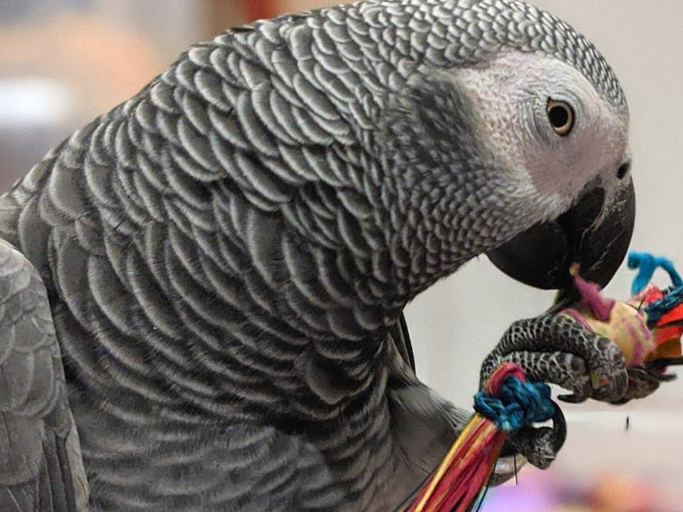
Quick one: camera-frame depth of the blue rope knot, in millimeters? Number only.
311
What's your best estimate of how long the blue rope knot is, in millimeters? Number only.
24
